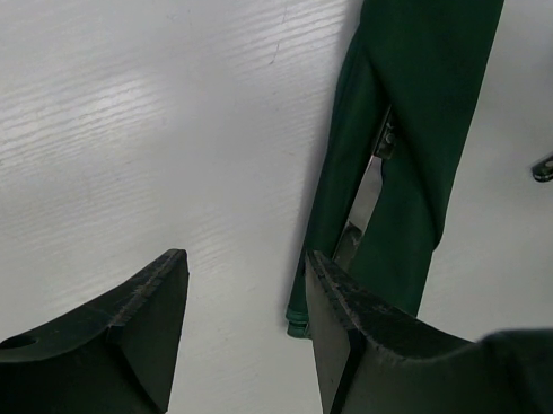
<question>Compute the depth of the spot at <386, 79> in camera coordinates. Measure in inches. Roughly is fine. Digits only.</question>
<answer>9</answer>
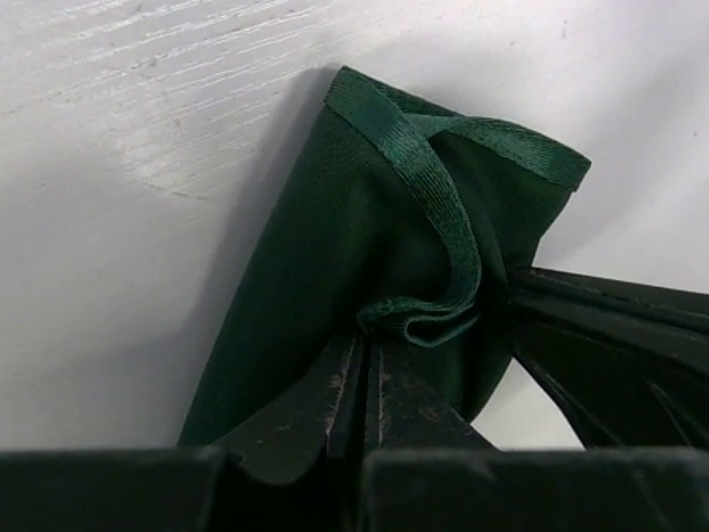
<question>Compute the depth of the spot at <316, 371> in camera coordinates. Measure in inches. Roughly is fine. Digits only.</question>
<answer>4</answer>
